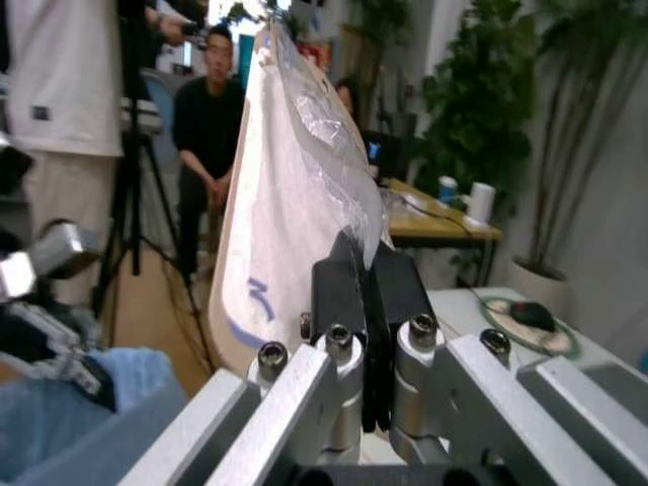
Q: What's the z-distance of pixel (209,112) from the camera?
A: about 211 cm
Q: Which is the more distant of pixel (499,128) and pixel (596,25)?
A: pixel (499,128)
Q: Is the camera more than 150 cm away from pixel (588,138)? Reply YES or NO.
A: YES
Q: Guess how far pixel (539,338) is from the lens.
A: about 73 cm
